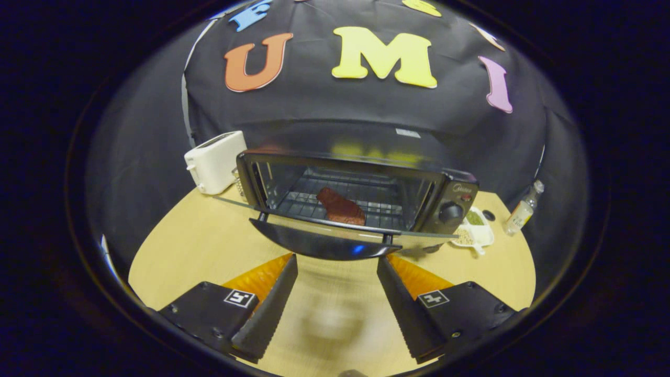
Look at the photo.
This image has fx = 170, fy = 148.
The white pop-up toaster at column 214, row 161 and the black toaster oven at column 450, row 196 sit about 55 centimeters from each other.
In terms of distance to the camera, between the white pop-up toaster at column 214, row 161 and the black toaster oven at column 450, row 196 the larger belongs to the white pop-up toaster.
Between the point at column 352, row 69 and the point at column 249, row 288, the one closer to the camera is the point at column 249, row 288.
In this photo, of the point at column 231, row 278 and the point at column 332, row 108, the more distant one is the point at column 332, row 108.
